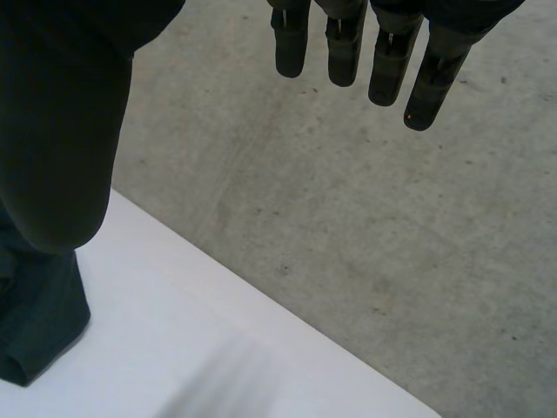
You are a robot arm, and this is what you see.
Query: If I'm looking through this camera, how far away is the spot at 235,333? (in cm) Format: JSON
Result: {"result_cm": 59.1}
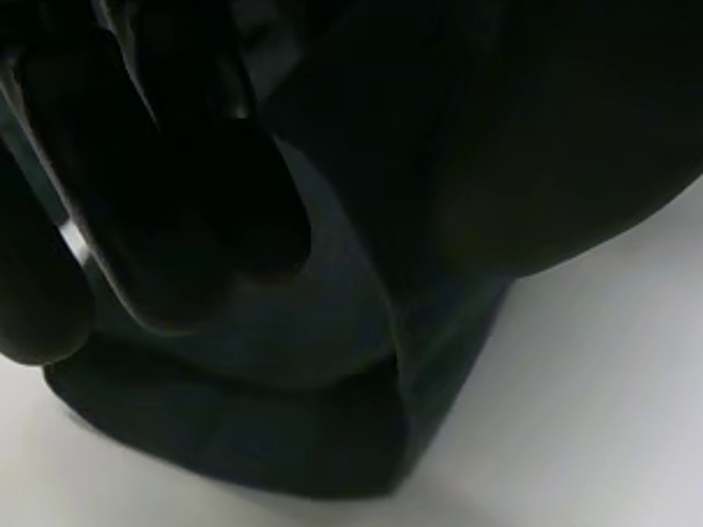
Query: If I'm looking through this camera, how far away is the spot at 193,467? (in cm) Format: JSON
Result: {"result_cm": 28.0}
